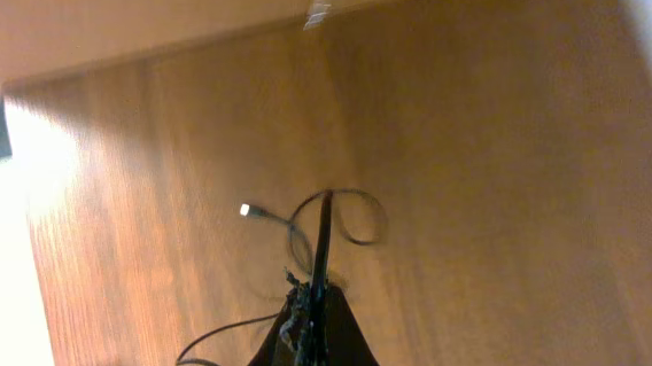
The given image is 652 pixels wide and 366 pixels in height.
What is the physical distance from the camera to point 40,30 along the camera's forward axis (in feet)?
1.095

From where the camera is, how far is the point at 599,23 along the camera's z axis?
0.492m

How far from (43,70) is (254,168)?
0.251 metres

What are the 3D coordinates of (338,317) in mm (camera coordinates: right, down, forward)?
(2, 27, 76)

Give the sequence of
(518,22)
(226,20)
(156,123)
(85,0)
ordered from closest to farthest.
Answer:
(85,0) < (226,20) < (156,123) < (518,22)

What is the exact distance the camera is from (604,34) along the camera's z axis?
0.491 m

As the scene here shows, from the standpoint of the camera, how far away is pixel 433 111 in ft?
1.516

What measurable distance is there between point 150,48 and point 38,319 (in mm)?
326

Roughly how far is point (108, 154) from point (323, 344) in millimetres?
443

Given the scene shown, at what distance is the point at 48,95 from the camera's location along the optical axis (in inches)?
16.87

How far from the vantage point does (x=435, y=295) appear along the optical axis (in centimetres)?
44.3

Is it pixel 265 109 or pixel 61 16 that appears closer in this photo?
pixel 61 16

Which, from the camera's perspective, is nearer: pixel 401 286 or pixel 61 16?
pixel 61 16

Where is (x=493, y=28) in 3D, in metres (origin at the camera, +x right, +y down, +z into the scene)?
(0.218, -0.202, 0.478)

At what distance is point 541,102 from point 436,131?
14.6cm

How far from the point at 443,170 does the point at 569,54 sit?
237 millimetres

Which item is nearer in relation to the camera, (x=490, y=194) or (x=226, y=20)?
(x=226, y=20)

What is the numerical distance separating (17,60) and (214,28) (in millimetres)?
197

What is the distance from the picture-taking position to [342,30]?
1.513 ft

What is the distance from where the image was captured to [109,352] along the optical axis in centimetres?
41.1

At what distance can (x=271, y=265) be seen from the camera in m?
0.432

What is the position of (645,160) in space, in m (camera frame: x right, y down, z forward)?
(0.416, -0.030, 0.481)

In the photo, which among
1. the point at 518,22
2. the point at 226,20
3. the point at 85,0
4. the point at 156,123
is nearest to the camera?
the point at 85,0
